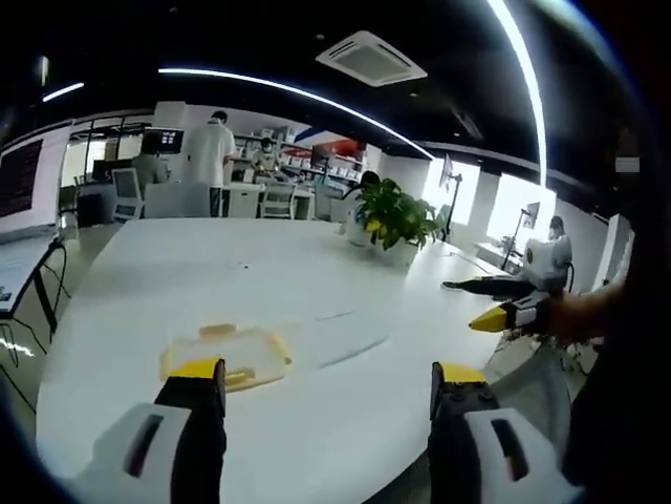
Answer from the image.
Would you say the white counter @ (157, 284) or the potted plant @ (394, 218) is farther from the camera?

potted plant

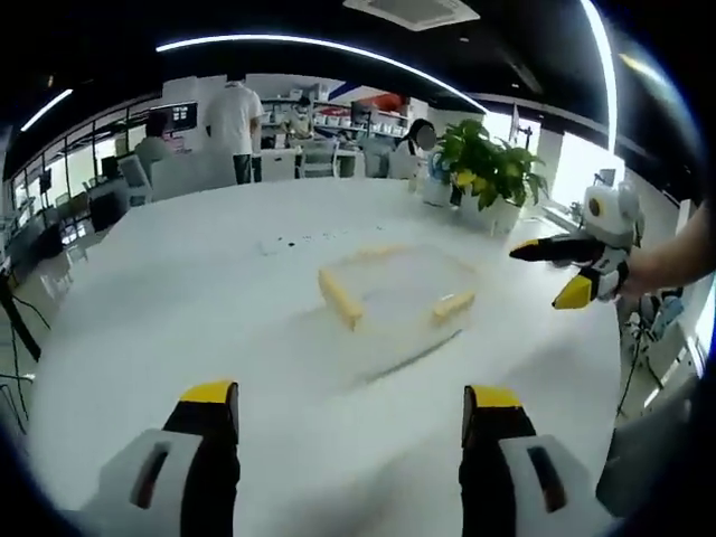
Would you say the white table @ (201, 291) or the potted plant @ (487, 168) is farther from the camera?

potted plant

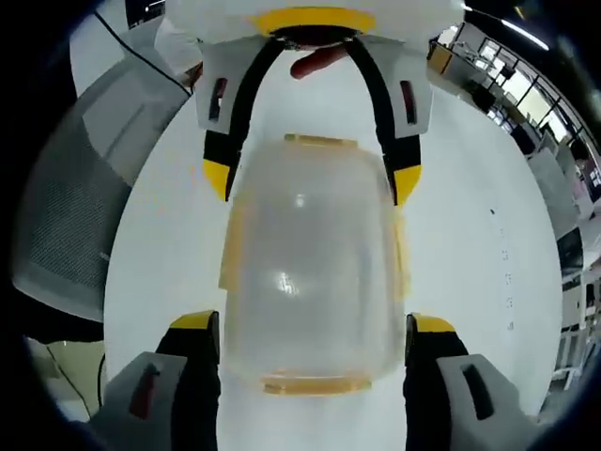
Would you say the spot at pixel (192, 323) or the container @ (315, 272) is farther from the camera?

container @ (315, 272)

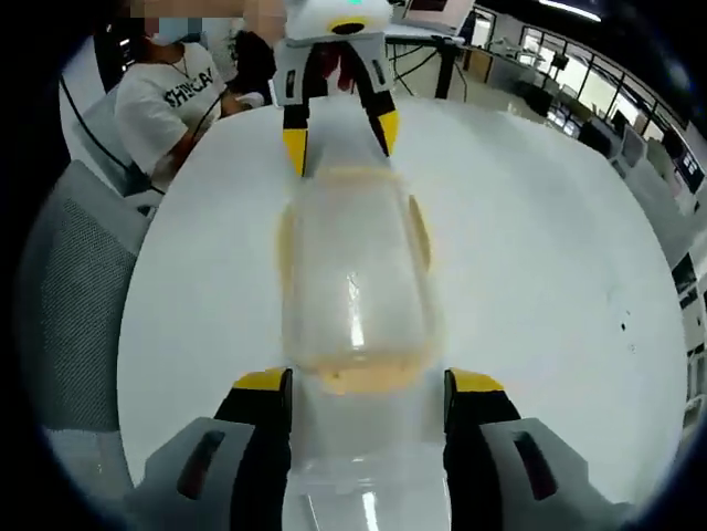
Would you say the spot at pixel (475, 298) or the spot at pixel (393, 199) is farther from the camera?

spot at pixel (393, 199)

